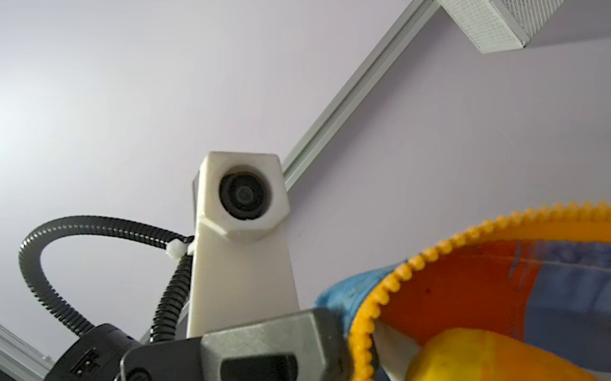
**Question:** Can you tell how far pixel (259,121) is from the camera?
(a) 64cm (b) 116cm
**Answer:** (a)

**Question:** Depth of pixel (351,190) from the viewer?
(a) 45cm (b) 64cm (c) 126cm (d) 90cm
**Answer:** (b)

**Question:** So how far away from us is pixel (0,312) in this picture?
(a) 34cm (b) 73cm (c) 336cm (d) 157cm
**Answer:** (b)

**Question:** Distance, pixel (148,90) to pixel (259,121)?
(a) 7cm (b) 31cm (c) 3cm (d) 14cm
**Answer:** (d)

**Question:** Is pixel (148,90) nearer than 50cm to the camera or not?
(a) No (b) Yes
**Answer:** (a)

**Question:** Depth of pixel (588,163) from the viewer?
(a) 93cm (b) 59cm (c) 38cm (d) 146cm
**Answer:** (b)

